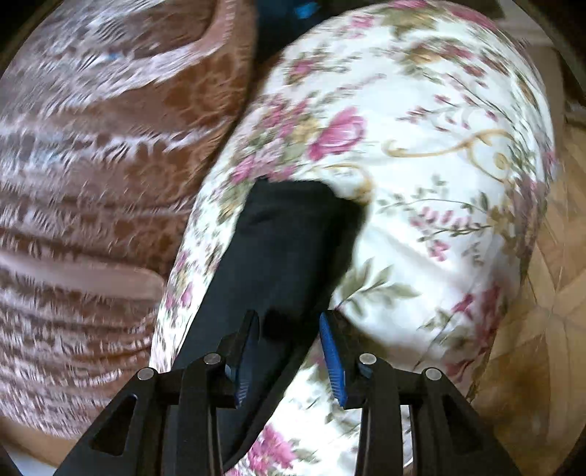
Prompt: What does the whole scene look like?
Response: A piece of black fabric lies on a pale cloth printed with pink flowers and green leaves. Brown material with a small, light repeating pattern is on the left, and more brownish patterned material shows on the right. Dark gripper fingers reach in from the bottom.

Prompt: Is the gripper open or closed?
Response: The gripper is open, with a gap between its fingers.

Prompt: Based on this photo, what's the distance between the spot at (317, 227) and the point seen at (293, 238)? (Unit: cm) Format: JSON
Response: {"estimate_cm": 1.8}

